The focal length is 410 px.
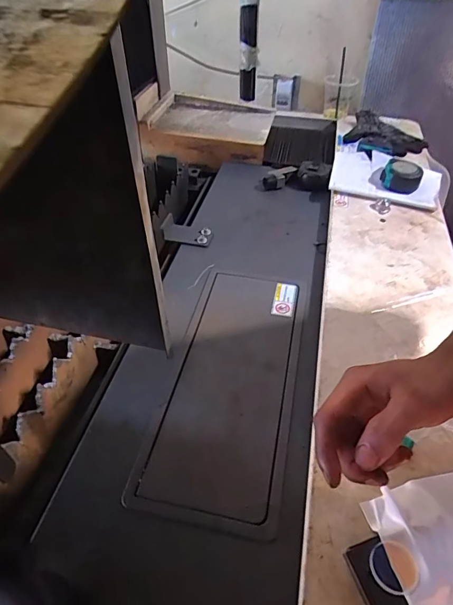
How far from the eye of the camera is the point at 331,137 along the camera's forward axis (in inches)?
44.24

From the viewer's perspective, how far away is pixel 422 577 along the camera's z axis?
1.093ft

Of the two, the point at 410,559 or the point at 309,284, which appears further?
the point at 309,284

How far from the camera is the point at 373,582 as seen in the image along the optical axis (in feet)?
1.081

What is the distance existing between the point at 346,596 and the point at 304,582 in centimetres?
3.5

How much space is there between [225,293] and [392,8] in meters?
1.876

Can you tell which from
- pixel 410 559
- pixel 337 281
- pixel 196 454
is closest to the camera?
pixel 410 559

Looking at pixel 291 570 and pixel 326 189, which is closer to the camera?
pixel 291 570

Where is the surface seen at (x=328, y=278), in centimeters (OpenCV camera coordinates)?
(15.9, -3.7, 63.3)

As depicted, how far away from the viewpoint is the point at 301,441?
0.454 meters

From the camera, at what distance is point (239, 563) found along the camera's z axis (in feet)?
1.232

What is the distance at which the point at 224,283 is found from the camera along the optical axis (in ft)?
2.172

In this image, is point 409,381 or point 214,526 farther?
point 214,526

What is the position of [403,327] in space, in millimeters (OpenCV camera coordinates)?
(244, 35, 562)

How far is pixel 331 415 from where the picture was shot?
1.015ft

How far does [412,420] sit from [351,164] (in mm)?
734

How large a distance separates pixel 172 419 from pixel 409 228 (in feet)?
1.829

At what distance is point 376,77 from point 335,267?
1.633 m

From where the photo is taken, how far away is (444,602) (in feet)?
1.069

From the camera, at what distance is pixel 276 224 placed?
796 mm

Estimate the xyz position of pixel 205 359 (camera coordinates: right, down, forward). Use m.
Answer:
(-0.027, 0.075, 0.531)

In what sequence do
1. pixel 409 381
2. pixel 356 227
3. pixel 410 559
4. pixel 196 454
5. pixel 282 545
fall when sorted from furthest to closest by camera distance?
pixel 356 227 > pixel 196 454 > pixel 282 545 > pixel 410 559 > pixel 409 381

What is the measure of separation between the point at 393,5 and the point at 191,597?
7.415 ft
